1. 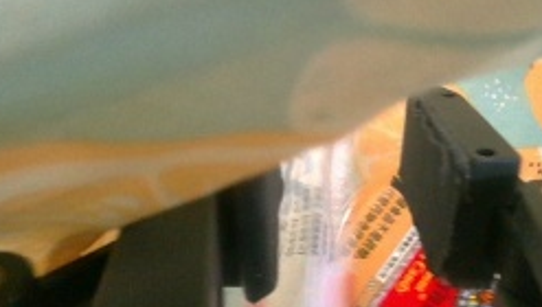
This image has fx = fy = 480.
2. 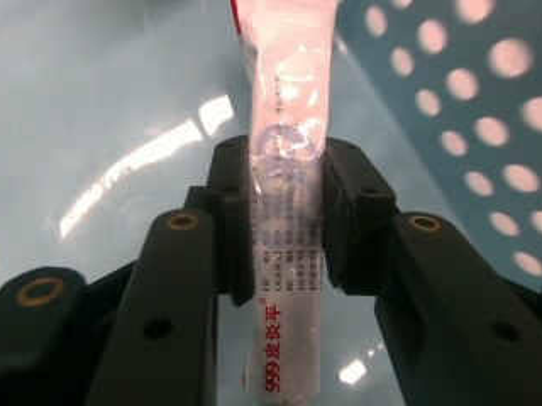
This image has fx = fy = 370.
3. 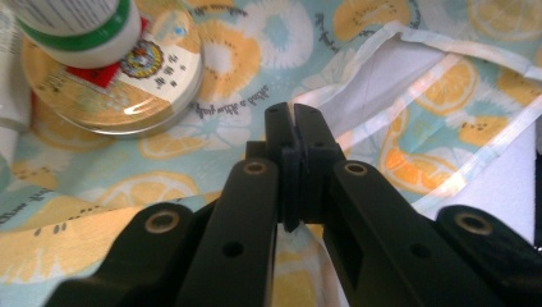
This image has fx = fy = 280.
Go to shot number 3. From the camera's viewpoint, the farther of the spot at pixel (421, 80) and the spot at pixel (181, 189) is the spot at pixel (421, 80).
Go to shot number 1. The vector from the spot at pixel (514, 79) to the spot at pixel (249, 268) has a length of 13.5 cm.
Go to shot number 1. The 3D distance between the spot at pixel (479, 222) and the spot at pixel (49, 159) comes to 6.9 cm.
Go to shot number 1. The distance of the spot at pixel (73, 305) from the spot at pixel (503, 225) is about 6.9 cm.
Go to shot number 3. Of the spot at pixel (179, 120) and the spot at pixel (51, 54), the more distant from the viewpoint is the spot at pixel (179, 120).
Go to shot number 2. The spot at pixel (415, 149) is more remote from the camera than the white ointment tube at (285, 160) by 4.1 cm.
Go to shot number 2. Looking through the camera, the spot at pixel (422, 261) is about 6.9 cm away.
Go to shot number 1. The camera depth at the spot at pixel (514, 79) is 17.2 cm.
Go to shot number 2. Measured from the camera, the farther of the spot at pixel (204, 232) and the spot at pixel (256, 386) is the spot at pixel (256, 386).
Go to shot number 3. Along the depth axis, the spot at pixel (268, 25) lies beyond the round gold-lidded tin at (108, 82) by 4.2 cm.
